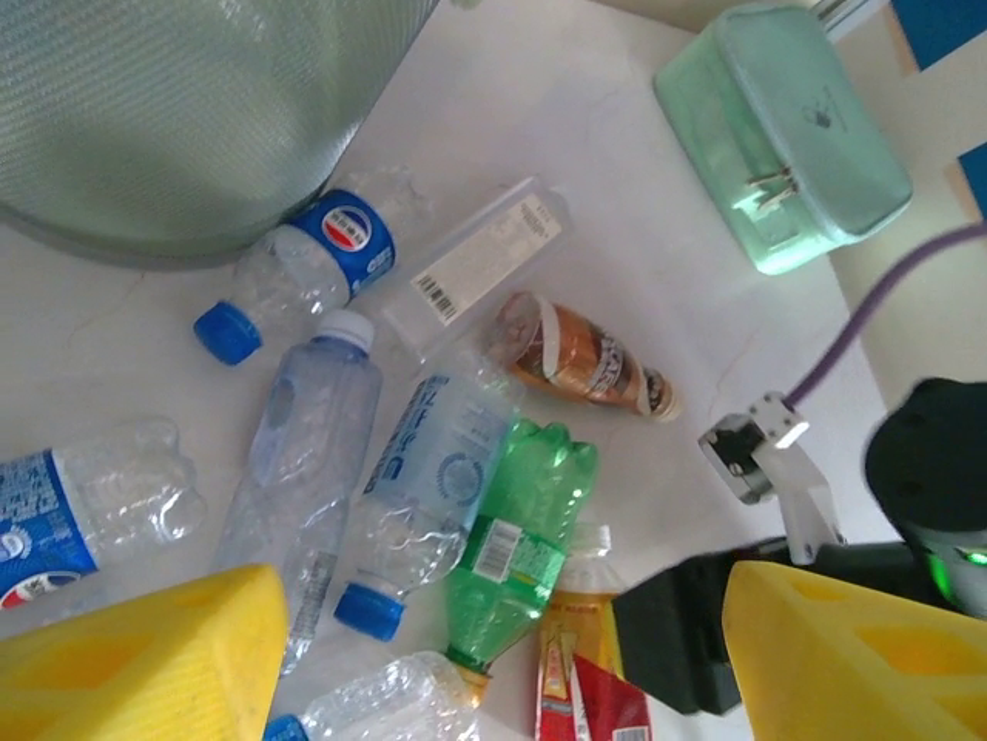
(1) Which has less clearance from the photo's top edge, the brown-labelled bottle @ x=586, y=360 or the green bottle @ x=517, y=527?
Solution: the brown-labelled bottle
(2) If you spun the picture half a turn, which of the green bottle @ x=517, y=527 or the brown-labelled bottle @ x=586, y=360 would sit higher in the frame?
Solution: the green bottle
